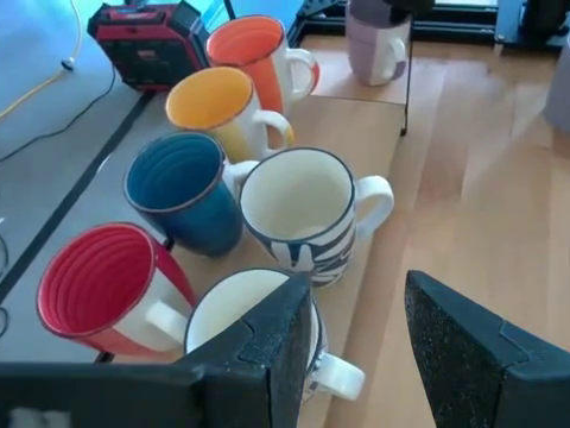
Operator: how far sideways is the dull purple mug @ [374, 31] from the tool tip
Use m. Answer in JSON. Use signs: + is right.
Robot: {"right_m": 0.052}
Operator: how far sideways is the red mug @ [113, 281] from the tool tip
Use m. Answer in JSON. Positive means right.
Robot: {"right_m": -0.182}
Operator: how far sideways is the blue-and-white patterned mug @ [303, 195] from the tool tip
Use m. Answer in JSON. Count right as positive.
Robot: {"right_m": -0.025}
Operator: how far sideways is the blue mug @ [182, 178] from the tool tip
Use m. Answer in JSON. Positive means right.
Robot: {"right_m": -0.141}
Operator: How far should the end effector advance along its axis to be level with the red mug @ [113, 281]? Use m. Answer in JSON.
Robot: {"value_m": 0.180}
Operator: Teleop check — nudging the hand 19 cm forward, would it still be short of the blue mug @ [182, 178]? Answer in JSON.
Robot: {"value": true}
